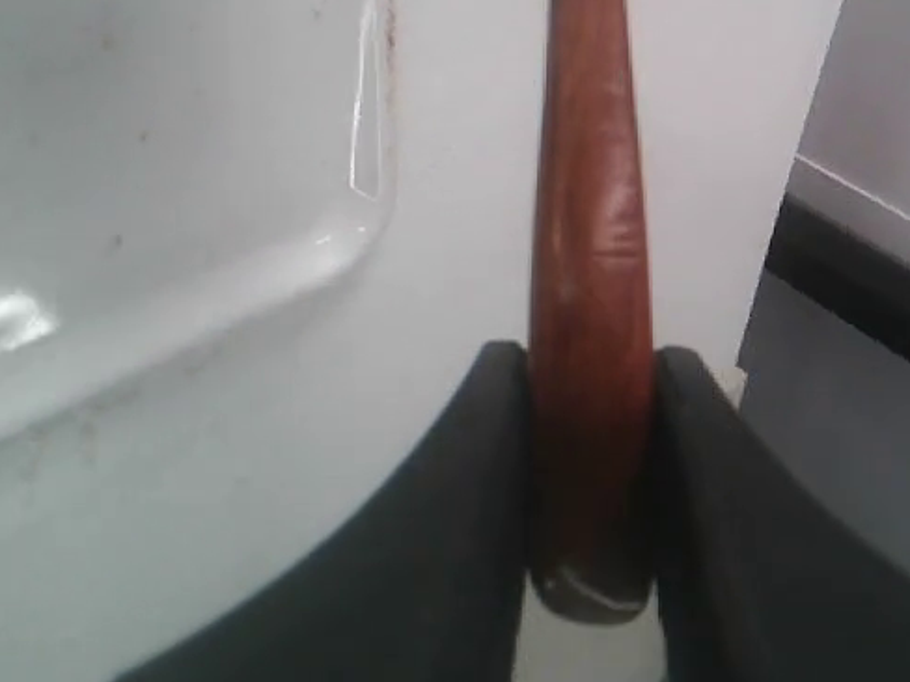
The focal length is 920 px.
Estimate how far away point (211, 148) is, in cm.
26.6
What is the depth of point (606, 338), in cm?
10.5
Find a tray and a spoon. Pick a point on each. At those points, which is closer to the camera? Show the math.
Tray: pixel (185, 82), depth ~ 25.1 cm
Spoon: pixel (590, 138), depth ~ 10.9 cm
Depths: 10.9 < 25.1
Closer: spoon
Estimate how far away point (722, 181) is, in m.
0.517
